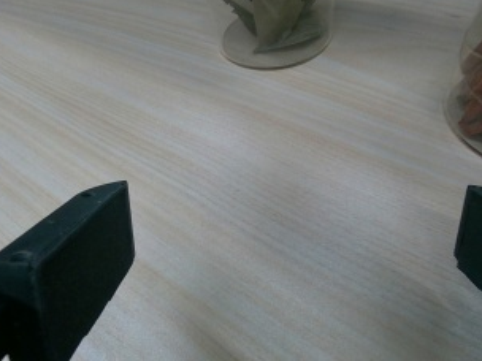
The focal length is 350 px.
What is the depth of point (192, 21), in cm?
21.5
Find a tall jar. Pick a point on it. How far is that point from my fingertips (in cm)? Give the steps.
Where the fingertips would meet: at (288, 190), depth ≈ 11.2 cm
Tall jar: at (275, 15), depth ≈ 16.0 cm
Forward = object depth - fingertip depth = 16.0 - 11.2 = 4.8 cm
Right of the fingertips ≈ -0.2 cm
Down from the fingertips ≈ -7.9 cm
Distance = √(forward² + right² + down²) = √(4.8² + (-0.2)² + (-7.9)²) = 9.2 cm
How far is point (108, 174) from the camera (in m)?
0.148
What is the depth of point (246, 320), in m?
0.106
